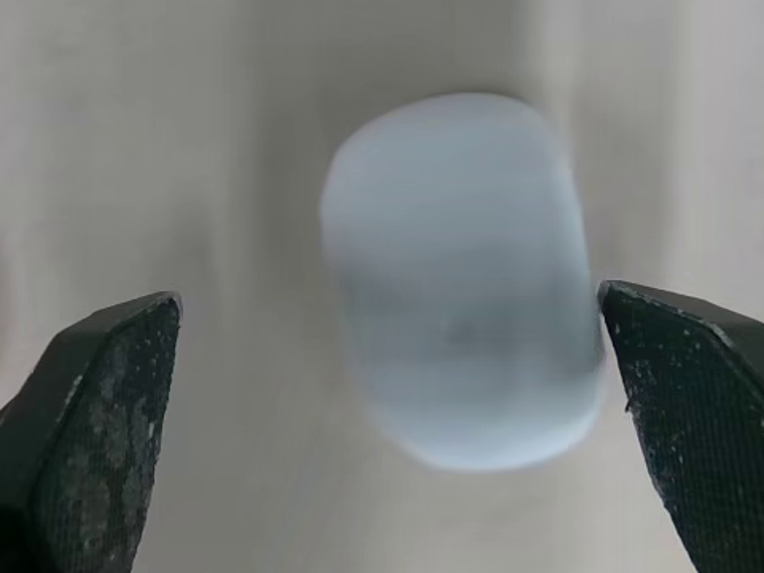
the bare soap bar seen at 454,244 longest dimension: 65 mm
the bare soap bar seen at 454,244 est. width: 44 mm
